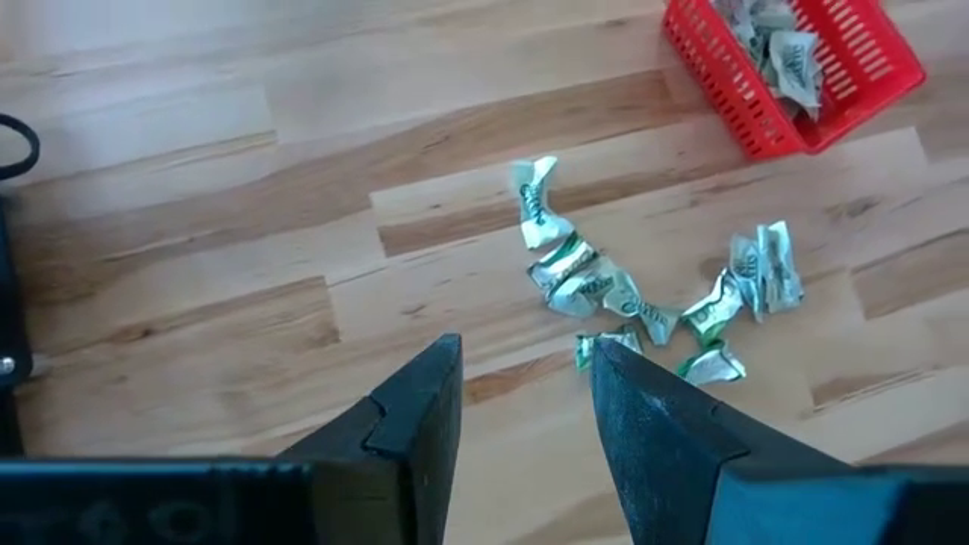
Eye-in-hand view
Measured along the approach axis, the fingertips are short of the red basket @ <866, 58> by 281 mm.
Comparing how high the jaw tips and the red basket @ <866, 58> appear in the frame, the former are lower.
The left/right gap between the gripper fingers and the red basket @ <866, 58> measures 257 mm right.
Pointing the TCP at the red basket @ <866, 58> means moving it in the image up.
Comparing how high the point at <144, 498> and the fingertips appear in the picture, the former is lower.
